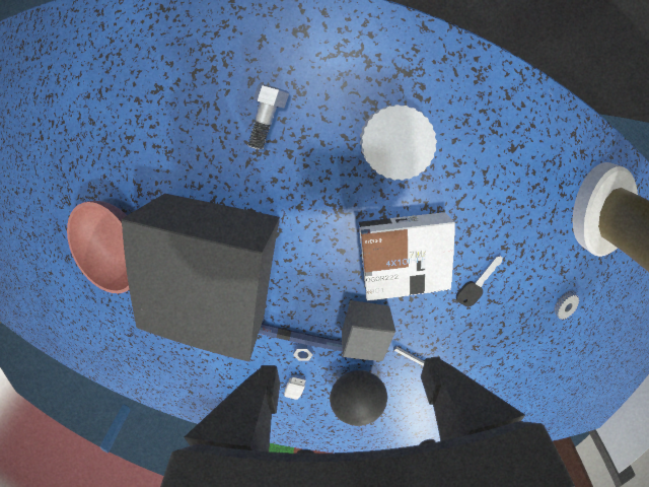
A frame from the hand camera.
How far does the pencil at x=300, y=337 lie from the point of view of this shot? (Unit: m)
0.253 metres
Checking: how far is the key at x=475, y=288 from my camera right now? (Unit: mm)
233 millimetres
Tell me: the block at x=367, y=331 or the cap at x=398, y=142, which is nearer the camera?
the cap
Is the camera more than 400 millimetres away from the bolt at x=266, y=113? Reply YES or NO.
NO
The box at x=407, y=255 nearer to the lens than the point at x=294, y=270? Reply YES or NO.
YES
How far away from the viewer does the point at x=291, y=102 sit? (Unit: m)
0.181 metres
